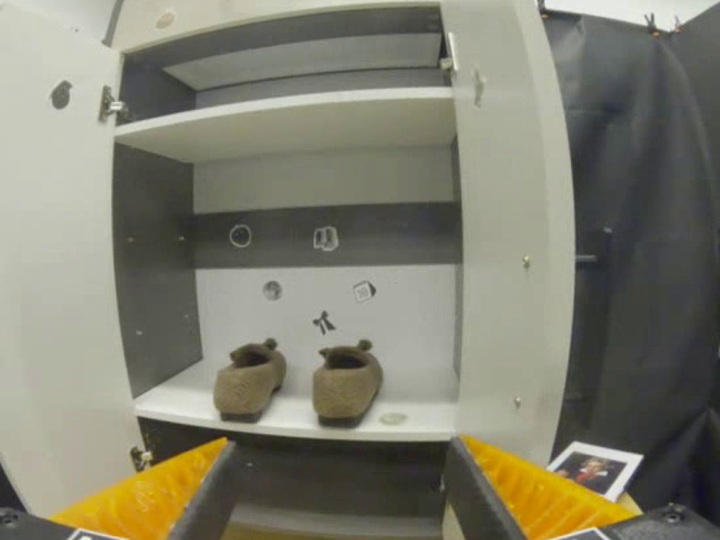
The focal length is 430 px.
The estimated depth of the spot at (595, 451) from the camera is 71.3 cm.
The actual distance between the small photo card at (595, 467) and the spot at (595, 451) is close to 6.6 cm.
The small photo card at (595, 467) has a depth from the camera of 65.5 cm.
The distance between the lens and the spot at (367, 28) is 51.0 cm.
